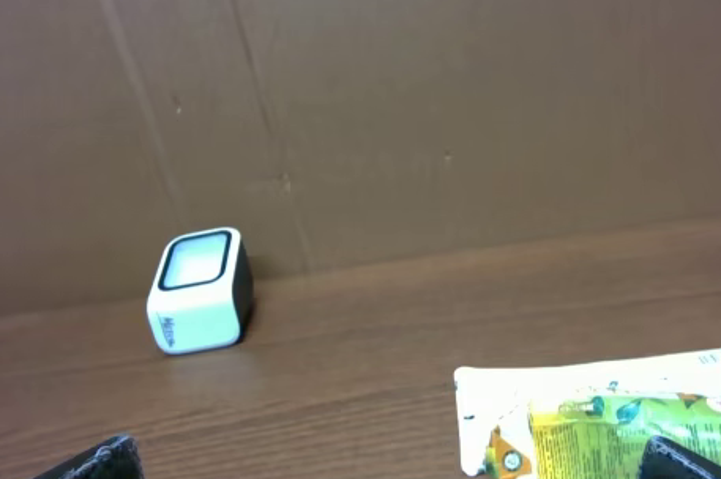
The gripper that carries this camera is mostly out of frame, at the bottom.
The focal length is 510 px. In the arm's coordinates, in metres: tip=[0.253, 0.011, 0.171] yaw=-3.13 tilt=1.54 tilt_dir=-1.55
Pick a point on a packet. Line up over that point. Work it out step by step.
Packet: at (565, 453)
Where the gripper would land: below the image
Error right in the image ≈ 0.067 m
Error up in the image ≈ 0.125 m
Image right, in the arm's axes = (cos(yaw), sin(yaw)) = (cos(-3.13), sin(-3.13)) = (-1.000, -0.012)
Image up, in the arm's axes = (-sin(yaw), cos(yaw)) = (0.012, -1.000)
Move = error right × image right + error up × image up = 0.067 × (-1.000, -0.012) + 0.125 × (0.012, -1.000) = (-0.066, -0.126) m
New position = tip + move = (0.253, 0.011) + (-0.066, -0.126) = (0.187, -0.115) m
Distance to move = √((-0.066)² + (-0.126)²) = 0.142 m
Lined up already (within 0.02 m)? 0.142 ≥ 0.02, so no
